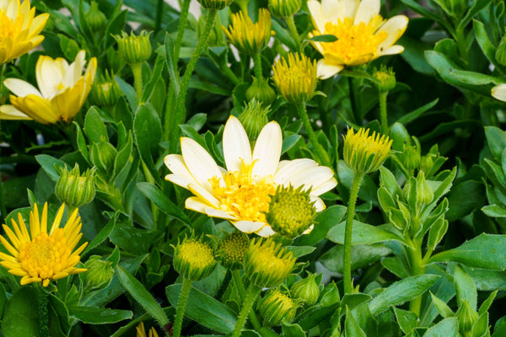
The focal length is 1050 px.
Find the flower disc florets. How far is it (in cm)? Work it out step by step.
Position in the image: (291, 211)
Opposite edges: (290, 185), (292, 238)
Apparent span = sqrt((292 - 290)^2 + (238 - 185)^2) = 53 px
Physical span: about 1.6 cm
Depth = focal length * physical span / apparent span = 1050 * 1.6 / 53 = 31.7 cm
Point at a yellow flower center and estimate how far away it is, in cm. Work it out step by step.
Position in the image: (353, 39)
Opposite edges: (321, 44), (387, 34)
Apparent span = sqrt((387 - 321)^2 + (44 - 34)^2) = 67 px
Physical span: about 3.0 cm
Depth = focal length * physical span / apparent span = 1050 * 3.0 / 67 = 47.0 cm
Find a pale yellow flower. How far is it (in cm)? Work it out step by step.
Position in the image: (244, 177)
Opposite edges: (168, 175), (335, 179)
Apparent span = sqrt((335 - 168)^2 + (179 - 175)^2) = 167 px
Physical span: about 5.9 cm
Depth = focal length * physical span / apparent span = 1050 * 5.9 / 167 = 37.1 cm
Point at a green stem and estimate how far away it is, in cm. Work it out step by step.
Position in the image: (187, 77)
Opposite edges: (170, 149), (211, 9)
Apparent span = sqrt((211 - 170)^2 + (149 - 9)^2) = 146 px
Physical span: about 5.3 cm
Depth = focal length * physical span / apparent span = 1050 * 5.3 / 146 = 38.1 cm
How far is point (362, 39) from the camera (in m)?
0.470
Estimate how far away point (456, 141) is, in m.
0.496
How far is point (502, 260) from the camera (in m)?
0.382
